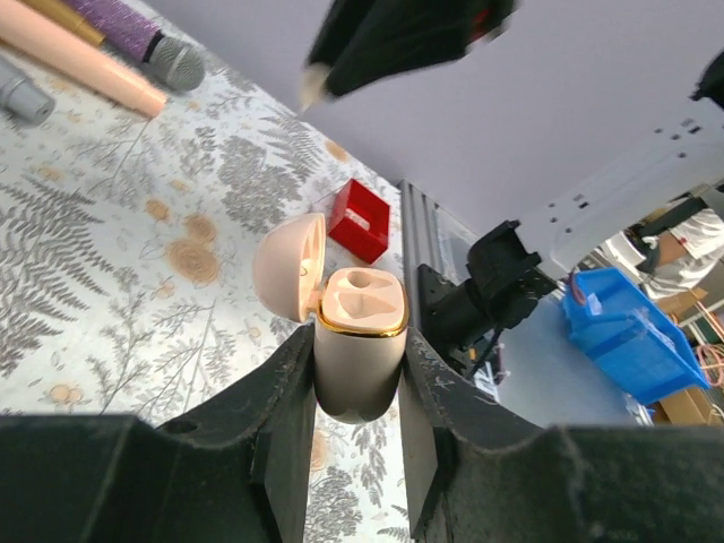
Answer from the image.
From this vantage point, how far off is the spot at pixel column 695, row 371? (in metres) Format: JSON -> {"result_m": 0.808}
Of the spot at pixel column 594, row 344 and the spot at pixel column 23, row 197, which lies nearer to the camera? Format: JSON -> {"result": "spot at pixel column 23, row 197"}
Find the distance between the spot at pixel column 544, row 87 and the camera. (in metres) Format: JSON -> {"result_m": 0.709}
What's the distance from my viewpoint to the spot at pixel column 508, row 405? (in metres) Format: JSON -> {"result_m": 0.577}
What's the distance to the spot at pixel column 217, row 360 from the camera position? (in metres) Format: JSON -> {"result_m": 0.356}
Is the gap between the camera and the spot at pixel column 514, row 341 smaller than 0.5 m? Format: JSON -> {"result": false}
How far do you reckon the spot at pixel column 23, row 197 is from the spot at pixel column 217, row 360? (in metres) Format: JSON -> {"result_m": 0.175}
